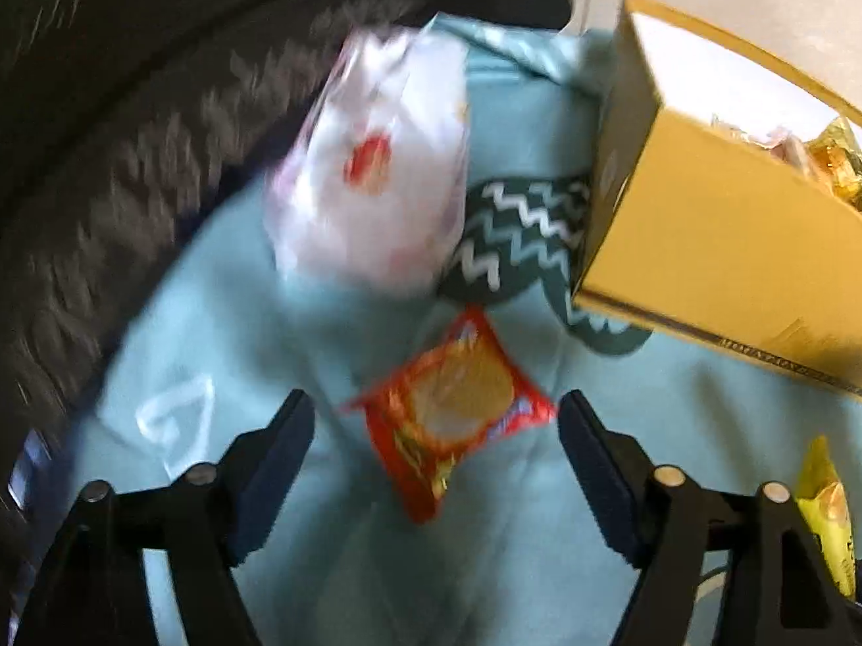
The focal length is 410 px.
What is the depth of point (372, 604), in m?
0.123
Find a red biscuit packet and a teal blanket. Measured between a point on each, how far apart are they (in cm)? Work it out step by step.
Red biscuit packet: pixel (457, 404), depth ≈ 16.4 cm
Teal blanket: pixel (224, 331), depth ≈ 17.2 cm
Gap across the image ≈ 11.2 cm
Depth gap = 17.2 - 16.4 = 0.8 cm
Total distance = √(gap across the image² + depth gap²) = √(11.2² + 0.8²) = 11.2 cm
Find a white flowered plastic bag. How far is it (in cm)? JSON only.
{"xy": [368, 179], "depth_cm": 18.1}
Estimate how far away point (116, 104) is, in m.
0.134
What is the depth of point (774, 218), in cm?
10.9
